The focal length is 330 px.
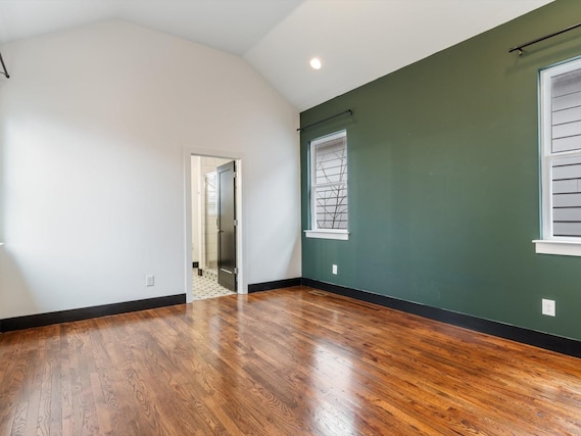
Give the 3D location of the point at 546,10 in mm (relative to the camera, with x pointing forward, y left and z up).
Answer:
(2705, -2031, 1646)

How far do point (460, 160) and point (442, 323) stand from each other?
5.37 ft

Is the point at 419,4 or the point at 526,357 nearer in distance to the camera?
the point at 526,357

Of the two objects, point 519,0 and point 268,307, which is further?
point 268,307

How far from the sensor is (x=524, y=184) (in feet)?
9.40

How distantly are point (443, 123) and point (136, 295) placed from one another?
3.88 meters

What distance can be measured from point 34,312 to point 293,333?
8.58ft

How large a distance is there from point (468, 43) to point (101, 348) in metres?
4.32

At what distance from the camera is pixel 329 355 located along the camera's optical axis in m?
2.61

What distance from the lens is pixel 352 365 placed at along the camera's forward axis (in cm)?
245

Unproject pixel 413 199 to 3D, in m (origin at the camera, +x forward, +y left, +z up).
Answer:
(3.73, -1.36, 0.20)

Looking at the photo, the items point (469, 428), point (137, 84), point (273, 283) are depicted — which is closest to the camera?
point (469, 428)

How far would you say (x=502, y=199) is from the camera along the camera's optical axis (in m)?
3.00

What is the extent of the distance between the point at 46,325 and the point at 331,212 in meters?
3.70

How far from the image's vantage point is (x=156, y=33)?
13.1 ft

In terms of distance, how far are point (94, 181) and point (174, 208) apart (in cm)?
92

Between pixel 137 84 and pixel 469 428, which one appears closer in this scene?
pixel 469 428

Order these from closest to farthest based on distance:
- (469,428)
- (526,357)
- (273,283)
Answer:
1. (469,428)
2. (526,357)
3. (273,283)

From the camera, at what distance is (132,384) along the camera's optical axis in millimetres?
2141

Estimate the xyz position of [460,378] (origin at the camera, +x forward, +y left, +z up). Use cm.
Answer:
(225, -113, -107)

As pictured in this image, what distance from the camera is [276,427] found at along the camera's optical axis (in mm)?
1709

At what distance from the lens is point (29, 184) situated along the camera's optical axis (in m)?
3.21

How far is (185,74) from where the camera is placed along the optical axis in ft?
13.8
